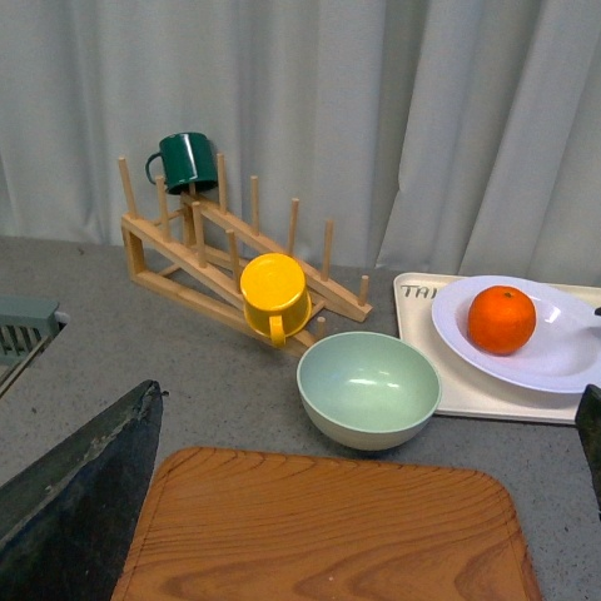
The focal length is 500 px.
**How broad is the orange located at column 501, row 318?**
approximately 7.4 cm

